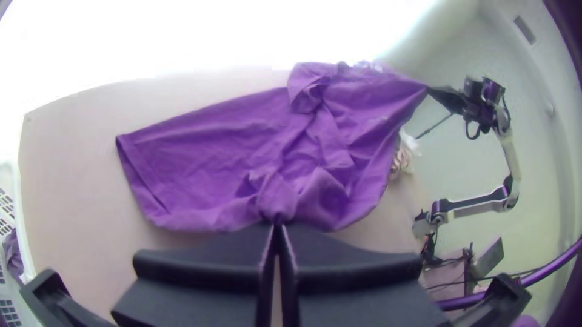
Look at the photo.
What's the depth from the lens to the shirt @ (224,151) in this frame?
Around 37.6 cm.

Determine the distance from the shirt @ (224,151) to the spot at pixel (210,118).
The distance is about 7.5 cm.

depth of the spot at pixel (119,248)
22.0 cm from the camera.

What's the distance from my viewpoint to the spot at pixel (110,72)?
The spot at pixel (110,72) sits about 33.1 cm away.

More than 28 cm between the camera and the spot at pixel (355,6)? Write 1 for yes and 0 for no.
1

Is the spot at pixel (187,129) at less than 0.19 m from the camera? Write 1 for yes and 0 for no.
0

